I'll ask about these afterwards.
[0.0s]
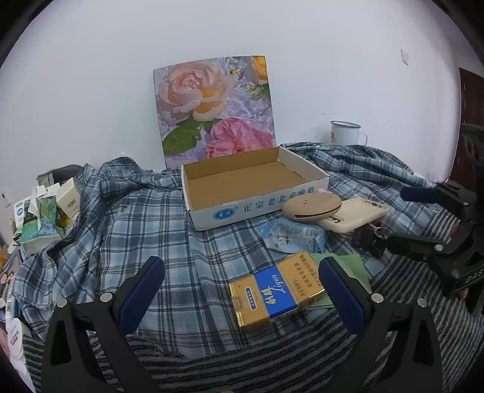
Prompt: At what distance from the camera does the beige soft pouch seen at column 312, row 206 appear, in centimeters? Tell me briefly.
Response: Maybe 22.2 centimetres.

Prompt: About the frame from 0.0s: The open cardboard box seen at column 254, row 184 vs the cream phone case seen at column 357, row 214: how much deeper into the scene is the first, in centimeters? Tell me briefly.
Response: Roughly 13.9 centimetres.

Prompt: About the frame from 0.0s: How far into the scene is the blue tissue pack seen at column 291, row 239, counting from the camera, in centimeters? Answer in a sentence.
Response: I'd estimate 21.3 centimetres.

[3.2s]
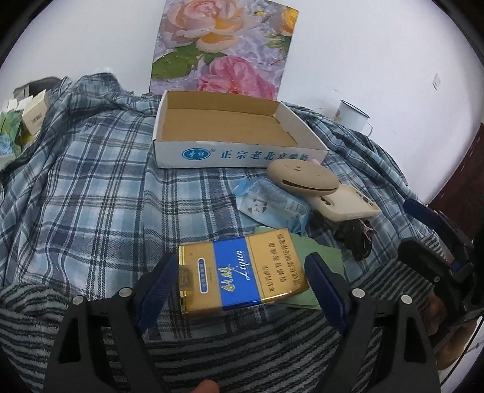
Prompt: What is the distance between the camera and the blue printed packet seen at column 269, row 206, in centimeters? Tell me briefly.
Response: 17.5 centimetres, roughly.

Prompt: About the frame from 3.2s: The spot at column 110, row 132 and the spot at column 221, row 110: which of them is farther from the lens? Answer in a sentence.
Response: The spot at column 221, row 110 is farther.

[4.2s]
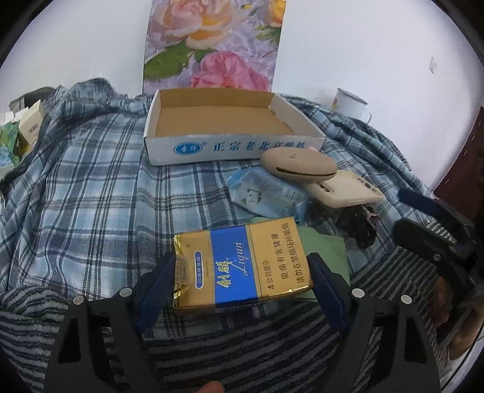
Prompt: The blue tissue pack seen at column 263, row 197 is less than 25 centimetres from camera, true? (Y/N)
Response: Y

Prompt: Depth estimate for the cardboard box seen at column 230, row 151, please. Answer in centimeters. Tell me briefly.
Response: Close to 21.1 centimetres.

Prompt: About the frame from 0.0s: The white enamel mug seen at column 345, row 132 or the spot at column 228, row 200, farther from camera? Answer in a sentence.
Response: The more distant is the white enamel mug seen at column 345, row 132.

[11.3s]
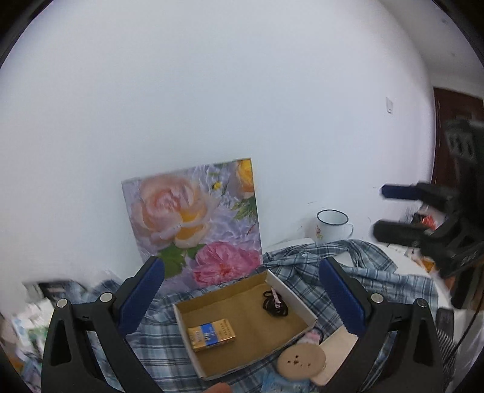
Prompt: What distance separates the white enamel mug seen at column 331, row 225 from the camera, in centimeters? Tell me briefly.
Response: 50.2 centimetres or so.

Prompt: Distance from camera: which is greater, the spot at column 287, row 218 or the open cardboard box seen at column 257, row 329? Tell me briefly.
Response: The spot at column 287, row 218, by depth.

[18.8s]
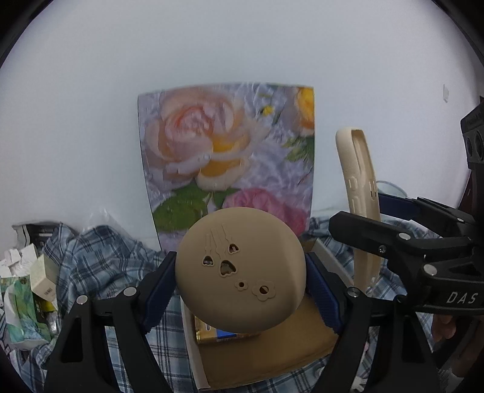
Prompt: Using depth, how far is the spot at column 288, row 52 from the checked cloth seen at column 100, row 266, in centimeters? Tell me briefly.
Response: Approximately 51.0 centimetres.

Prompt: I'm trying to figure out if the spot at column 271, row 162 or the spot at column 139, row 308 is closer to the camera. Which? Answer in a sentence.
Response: That's the spot at column 139, row 308.

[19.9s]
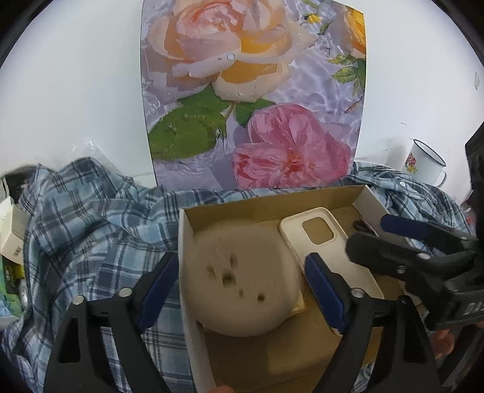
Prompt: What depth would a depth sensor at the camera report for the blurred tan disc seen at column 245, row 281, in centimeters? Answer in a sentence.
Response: The blurred tan disc seen at column 245, row 281 sits about 9.2 centimetres away.

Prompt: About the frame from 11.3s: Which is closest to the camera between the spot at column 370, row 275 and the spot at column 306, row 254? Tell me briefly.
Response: the spot at column 370, row 275

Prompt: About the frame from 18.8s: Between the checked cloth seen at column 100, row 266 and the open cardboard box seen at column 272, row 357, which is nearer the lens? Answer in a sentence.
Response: The open cardboard box is closest.

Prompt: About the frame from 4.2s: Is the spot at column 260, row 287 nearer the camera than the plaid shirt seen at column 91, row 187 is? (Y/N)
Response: Y

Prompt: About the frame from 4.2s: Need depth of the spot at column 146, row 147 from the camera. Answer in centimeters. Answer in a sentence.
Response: I'd say 17.3 centimetres.

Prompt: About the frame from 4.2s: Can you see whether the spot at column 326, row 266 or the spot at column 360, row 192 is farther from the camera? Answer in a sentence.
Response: The more distant is the spot at column 360, row 192.

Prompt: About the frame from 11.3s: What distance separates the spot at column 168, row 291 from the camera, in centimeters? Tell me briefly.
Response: Approximately 40.6 centimetres.

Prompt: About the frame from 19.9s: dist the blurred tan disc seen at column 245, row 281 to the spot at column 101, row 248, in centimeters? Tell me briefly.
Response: Just about 18.3 centimetres.

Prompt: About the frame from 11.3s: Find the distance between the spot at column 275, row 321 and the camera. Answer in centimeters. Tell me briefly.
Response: 33.1 centimetres or so.

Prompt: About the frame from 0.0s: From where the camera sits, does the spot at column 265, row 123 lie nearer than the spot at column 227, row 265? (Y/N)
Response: N

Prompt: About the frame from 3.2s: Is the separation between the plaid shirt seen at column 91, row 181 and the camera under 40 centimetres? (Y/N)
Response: Y

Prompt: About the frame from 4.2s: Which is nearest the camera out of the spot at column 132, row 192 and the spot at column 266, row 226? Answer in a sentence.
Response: The spot at column 266, row 226 is nearer.

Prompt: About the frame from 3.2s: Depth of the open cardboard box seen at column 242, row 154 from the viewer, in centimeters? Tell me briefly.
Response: About 21.4 centimetres.

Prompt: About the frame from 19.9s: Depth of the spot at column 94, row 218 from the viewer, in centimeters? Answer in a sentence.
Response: I'd estimate 18.2 centimetres.

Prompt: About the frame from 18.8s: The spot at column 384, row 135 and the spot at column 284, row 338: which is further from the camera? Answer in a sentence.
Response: That would be the spot at column 384, row 135.

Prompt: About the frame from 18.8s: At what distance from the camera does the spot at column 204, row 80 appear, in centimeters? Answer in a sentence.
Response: I'd say 25.1 centimetres.

